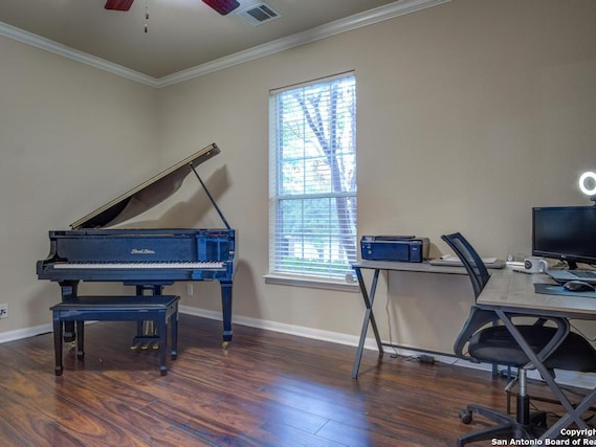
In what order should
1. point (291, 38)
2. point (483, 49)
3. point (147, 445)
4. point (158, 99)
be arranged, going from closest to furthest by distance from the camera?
point (147, 445)
point (483, 49)
point (291, 38)
point (158, 99)

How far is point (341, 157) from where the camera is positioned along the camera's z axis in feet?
10.8

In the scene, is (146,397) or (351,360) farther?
(351,360)

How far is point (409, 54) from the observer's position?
2929 mm

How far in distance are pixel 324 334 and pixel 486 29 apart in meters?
2.69

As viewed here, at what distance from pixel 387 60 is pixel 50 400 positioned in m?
3.34

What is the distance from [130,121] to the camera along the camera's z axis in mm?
4203

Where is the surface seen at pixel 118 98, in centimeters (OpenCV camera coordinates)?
(-200, -139, 410)

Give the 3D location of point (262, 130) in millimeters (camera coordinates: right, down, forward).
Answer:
(-355, -925, 3666)

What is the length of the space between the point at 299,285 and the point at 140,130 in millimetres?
2642

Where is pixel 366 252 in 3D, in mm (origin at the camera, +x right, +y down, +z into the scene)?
(505, 218, 2766)

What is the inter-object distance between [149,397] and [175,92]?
3389 mm

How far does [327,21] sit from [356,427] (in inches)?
120

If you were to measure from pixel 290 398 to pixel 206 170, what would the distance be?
2.61 m

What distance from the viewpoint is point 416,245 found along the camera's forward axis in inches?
102

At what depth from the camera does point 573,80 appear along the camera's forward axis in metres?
2.38

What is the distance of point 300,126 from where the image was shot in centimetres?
352

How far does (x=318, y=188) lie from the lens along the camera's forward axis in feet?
11.3

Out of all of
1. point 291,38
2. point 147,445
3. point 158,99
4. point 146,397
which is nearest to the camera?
point 147,445

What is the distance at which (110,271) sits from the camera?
2848mm

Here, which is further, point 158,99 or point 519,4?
point 158,99

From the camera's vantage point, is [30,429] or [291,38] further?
[291,38]

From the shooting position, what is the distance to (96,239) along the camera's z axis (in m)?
3.02
